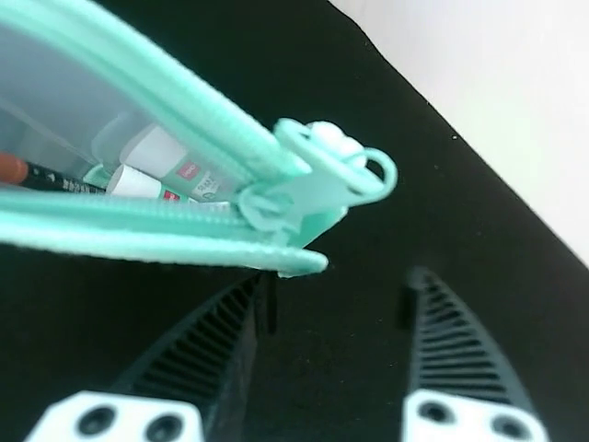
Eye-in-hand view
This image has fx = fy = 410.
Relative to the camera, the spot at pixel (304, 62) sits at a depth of 14.8 inches.
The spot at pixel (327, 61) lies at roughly 15.1 inches from the camera.
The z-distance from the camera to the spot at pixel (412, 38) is 15.5 inches.
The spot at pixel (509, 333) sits 13.1 inches from the camera.
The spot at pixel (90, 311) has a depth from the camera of 10.1 inches.
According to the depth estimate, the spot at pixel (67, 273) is 10.3 inches from the camera.
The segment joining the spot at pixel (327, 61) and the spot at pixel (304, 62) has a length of 0.9 inches.
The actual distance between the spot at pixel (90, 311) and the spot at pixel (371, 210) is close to 8.4 inches.
